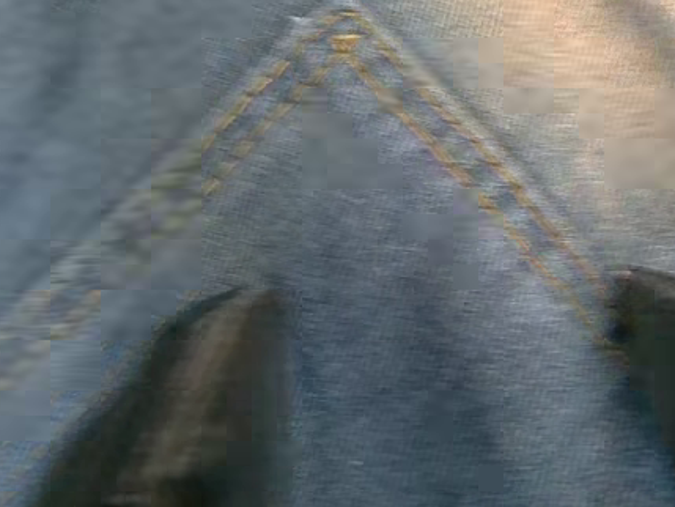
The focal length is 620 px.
Distance of the spot at pixel (516, 454) from the lens, in inches? Answer in a sentence.
Looking through the camera, the spot at pixel (516, 454) is about 3.6 in away.
Tell me how far into the scene the spot at pixel (658, 13) sits, measured from the camera. (in inches) Tell me briefly.
The depth of the spot at pixel (658, 13) is 4.1 in.
what is distance between the spot at pixel (230, 386) and the spot at pixel (658, 13)
(in inches) Answer in a sentence.
A string stretched from the spot at pixel (230, 386) to the spot at pixel (658, 13) would measure 3.8 in.
How far off is the spot at pixel (230, 386) from whoever took this picture, in inches? Answer in a sentence.
In this image, the depth of the spot at pixel (230, 386) is roughly 2.8 in.
distance camera the spot at pixel (408, 90)
(in inches) Answer in a sentence.
Measured from the camera, the spot at pixel (408, 90) is 4.3 in away.
Determine the distance from the spot at pixel (551, 259) to the spot at pixel (516, 454). (in inches) Answer in a sentence.
The segment joining the spot at pixel (551, 259) and the spot at pixel (516, 454) has a length of 1.2 in.
Which one is more distant from the lens: the spot at pixel (192, 314) or the spot at pixel (43, 317)? Answer in a sentence.
Depth comparison of the spot at pixel (192, 314) and the spot at pixel (43, 317): the farther is the spot at pixel (43, 317).
distance from camera to the spot at pixel (551, 259), in inches? Answer in a sentence.
In camera coordinates, the spot at pixel (551, 259) has a depth of 3.8 in.
